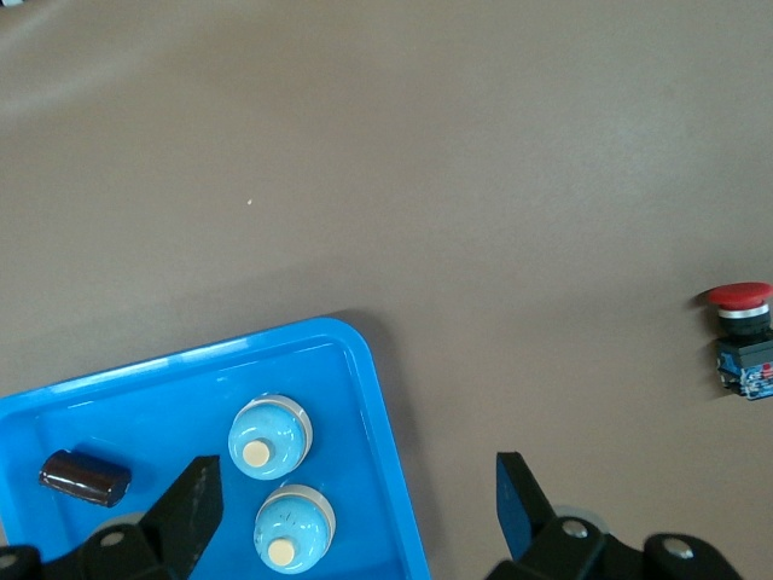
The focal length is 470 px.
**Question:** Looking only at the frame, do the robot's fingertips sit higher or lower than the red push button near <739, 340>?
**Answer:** lower

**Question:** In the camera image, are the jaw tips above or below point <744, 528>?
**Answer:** above

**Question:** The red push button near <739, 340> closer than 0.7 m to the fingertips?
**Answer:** yes

